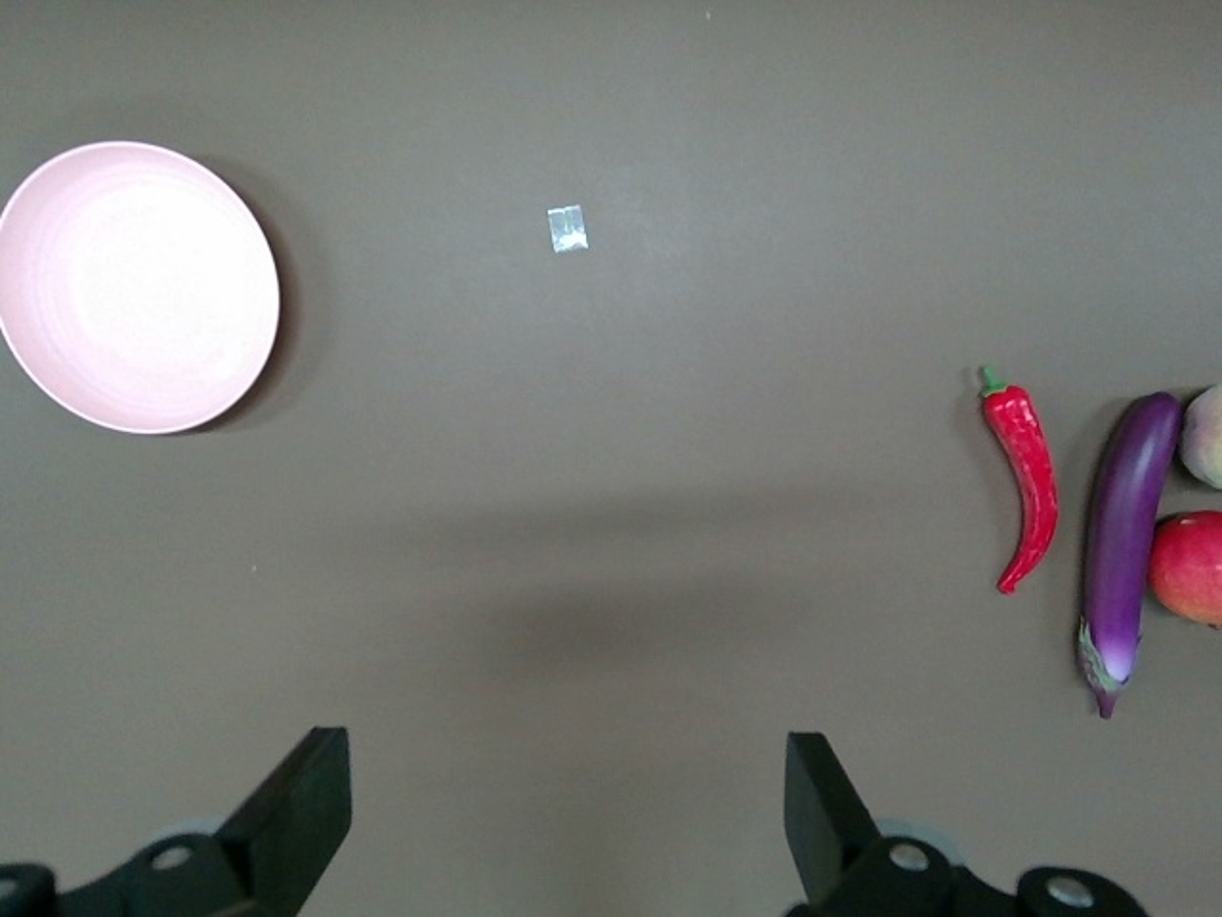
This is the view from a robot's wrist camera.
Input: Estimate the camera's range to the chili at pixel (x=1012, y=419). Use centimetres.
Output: ~53.0 cm
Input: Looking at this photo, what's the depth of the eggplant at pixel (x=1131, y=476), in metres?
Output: ~0.526 m
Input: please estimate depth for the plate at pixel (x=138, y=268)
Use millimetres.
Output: ~524 mm
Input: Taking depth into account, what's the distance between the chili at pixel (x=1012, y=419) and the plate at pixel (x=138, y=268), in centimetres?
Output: ~63.7 cm
